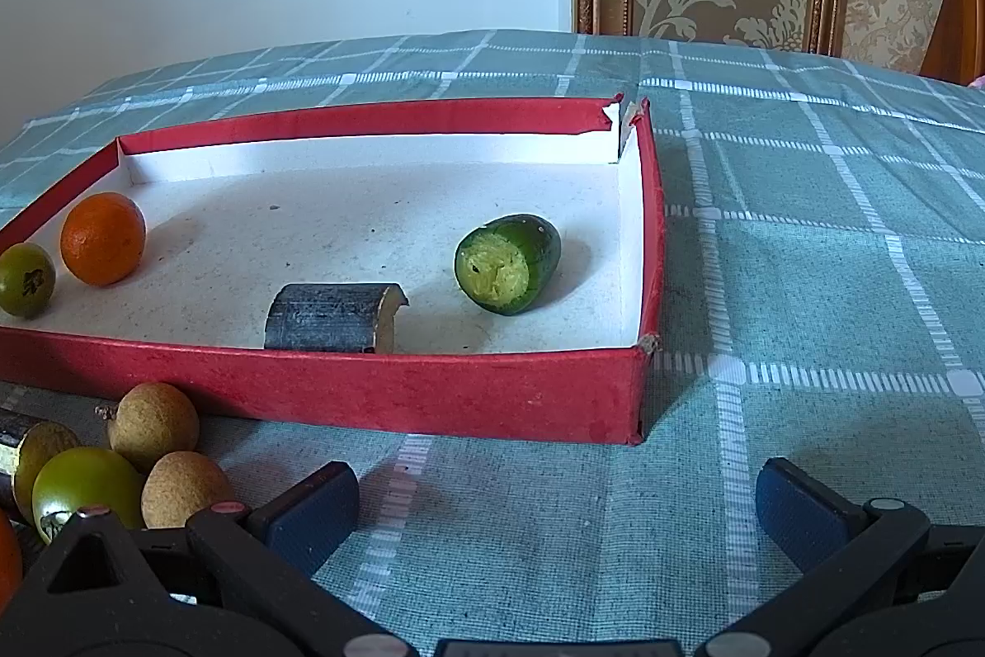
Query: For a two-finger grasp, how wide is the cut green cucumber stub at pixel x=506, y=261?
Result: 1.2 inches.
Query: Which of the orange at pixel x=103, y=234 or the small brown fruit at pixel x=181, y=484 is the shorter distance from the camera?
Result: The small brown fruit.
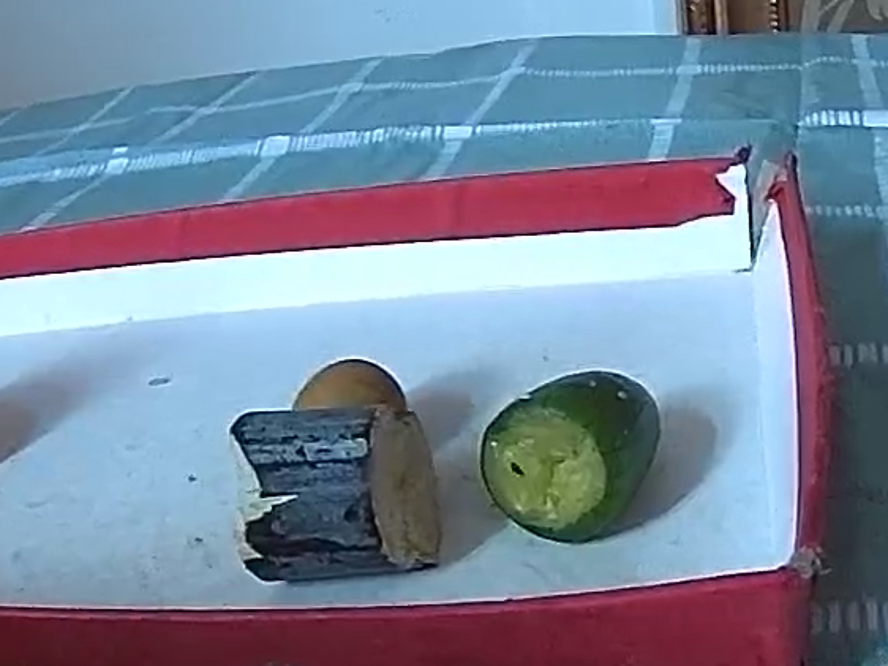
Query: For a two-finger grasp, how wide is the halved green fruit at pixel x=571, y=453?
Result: 1.2 inches.
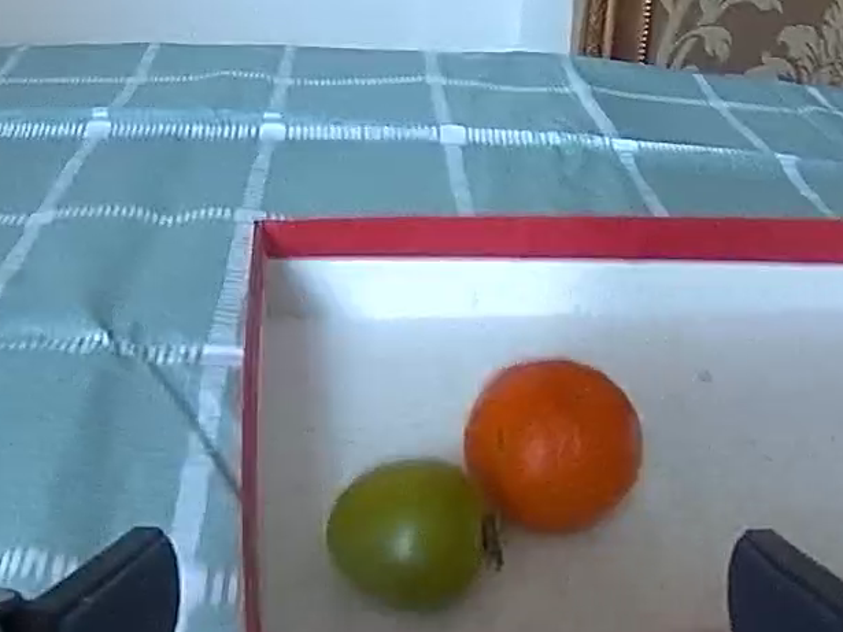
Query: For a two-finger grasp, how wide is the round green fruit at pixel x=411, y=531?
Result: 1.3 inches.
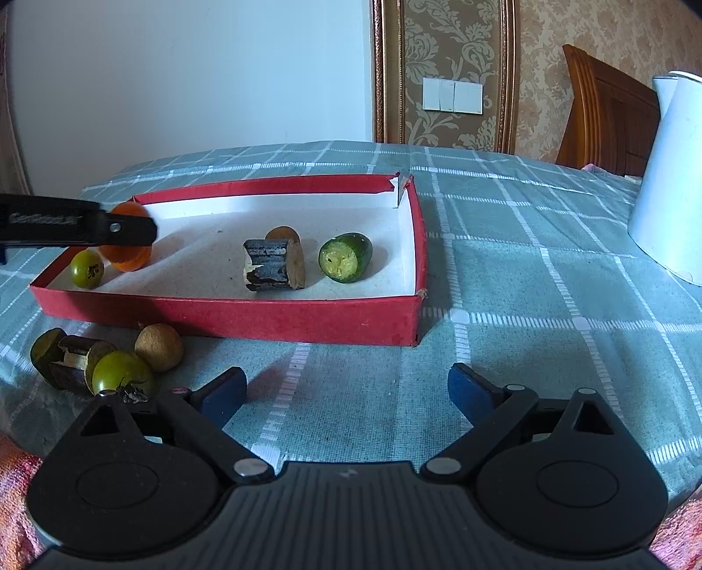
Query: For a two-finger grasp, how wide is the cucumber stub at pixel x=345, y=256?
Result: 1.3 inches.
